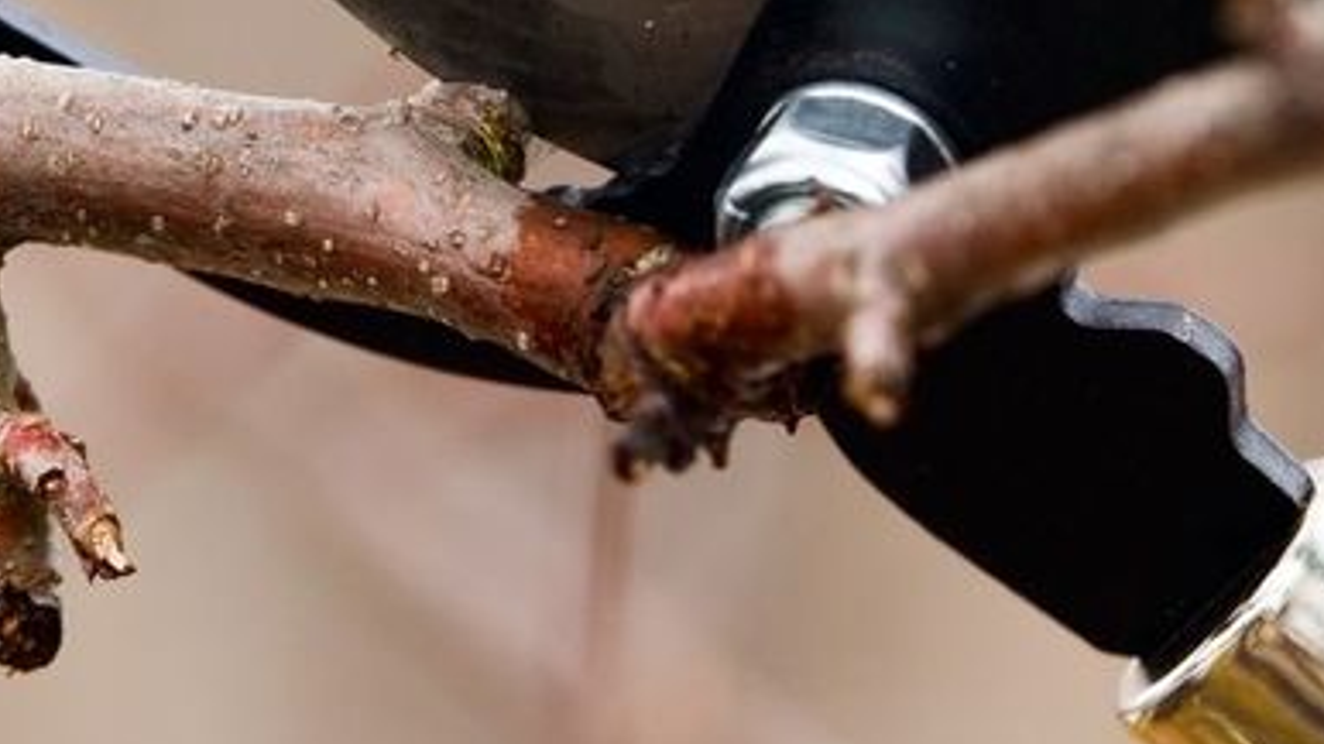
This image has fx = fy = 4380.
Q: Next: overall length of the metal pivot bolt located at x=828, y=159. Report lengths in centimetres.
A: I'd say 1.8cm.
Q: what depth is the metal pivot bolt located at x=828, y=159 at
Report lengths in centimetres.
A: It's 33.9cm away.
